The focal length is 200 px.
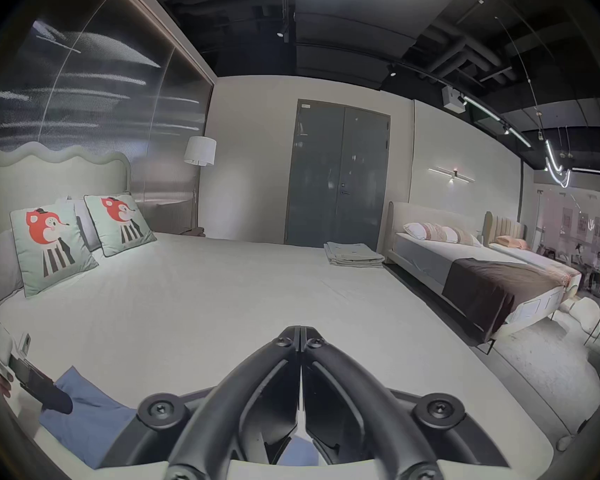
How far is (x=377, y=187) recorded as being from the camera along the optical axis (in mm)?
2778

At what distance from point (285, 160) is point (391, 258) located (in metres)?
2.062

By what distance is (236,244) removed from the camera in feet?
4.003

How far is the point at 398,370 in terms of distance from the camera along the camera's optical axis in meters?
0.336

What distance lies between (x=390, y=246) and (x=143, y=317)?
9.590ft

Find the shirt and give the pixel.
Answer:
(82, 421)

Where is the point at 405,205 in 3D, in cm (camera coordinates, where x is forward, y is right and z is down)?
(265.0, 155.4, -52.1)

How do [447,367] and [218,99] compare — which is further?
[218,99]

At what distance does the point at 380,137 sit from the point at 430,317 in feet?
9.437

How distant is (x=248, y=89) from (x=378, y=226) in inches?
116.03

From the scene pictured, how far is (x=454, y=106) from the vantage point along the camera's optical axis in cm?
230.2

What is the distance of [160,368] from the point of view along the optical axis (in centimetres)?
27.3

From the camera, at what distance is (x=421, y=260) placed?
76.09 inches

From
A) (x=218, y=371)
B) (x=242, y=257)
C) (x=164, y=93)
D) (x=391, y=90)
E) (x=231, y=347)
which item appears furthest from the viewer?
(x=391, y=90)

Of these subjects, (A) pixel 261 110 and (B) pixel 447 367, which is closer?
(B) pixel 447 367

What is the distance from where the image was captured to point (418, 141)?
259.9 centimetres

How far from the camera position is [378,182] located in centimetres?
276.2

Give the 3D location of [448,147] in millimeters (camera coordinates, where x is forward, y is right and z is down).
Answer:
(2597, 2584, -1640)
